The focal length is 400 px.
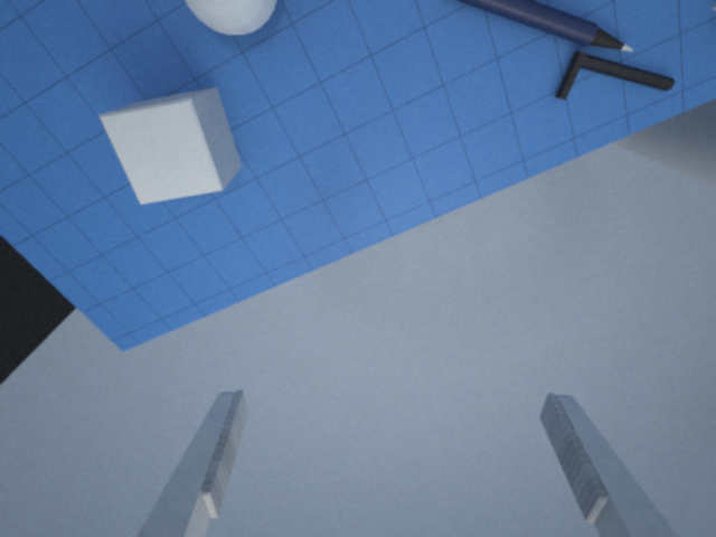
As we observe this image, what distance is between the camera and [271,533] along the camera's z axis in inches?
73.58

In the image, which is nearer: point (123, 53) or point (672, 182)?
point (123, 53)

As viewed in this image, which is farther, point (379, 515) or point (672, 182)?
point (379, 515)

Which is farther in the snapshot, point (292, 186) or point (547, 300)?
point (547, 300)

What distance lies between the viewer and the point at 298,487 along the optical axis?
66.49 inches

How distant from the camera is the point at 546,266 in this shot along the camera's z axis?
3.817 ft

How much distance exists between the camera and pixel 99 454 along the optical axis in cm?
155.0

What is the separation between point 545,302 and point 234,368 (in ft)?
3.354

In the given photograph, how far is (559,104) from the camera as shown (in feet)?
0.682

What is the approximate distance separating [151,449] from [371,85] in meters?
1.749

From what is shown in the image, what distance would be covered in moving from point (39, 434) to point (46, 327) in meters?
1.440

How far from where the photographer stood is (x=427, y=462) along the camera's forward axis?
5.325 ft

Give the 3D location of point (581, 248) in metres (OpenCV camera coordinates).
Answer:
(0.634, -0.056, 1.136)

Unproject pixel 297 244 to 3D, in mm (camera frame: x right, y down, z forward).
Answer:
(-37, -15, 245)

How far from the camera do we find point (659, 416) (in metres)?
1.512

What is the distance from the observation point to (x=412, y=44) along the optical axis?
0.192 m

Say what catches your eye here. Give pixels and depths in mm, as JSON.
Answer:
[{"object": "cube", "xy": [173, 144], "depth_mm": 174}, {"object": "pen", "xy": [550, 21], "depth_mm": 181}, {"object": "hex key", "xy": [612, 72], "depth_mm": 195}]

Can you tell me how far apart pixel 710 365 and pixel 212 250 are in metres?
1.767
